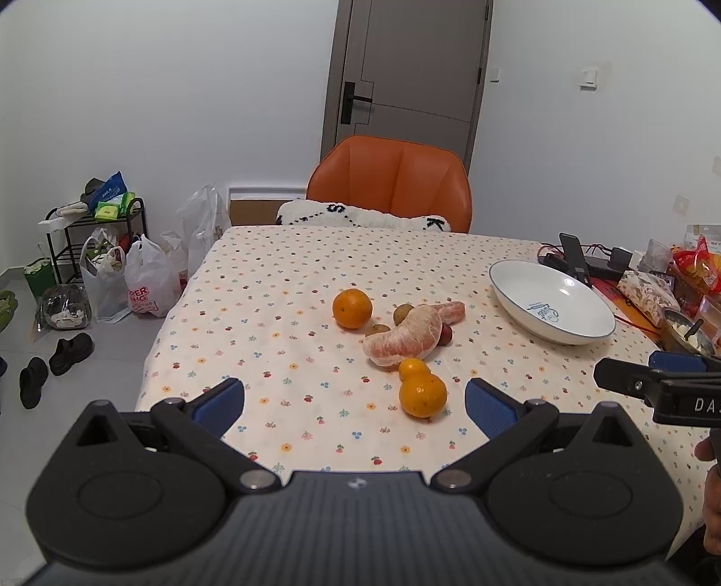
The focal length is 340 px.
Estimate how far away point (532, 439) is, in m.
0.071
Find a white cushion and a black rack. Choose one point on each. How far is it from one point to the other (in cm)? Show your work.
White cushion: pixel (365, 217), depth: about 89.1 cm
Black rack: pixel (101, 222), depth: about 134.5 cm
Offset in the image plane: about 137.4 cm
Depth offset = 134.5 - 89.1 = 45.4 cm
Total distance = sqrt(offset in the image plane^2 + depth offset^2) = sqrt(137.4^2 + 45.4^2) = 144.7 cm
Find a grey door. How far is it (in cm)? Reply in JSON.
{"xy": [404, 68], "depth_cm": 146.8}
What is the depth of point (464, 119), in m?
1.678
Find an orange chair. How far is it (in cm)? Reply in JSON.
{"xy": [389, 180], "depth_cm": 95.7}
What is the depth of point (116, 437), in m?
0.063
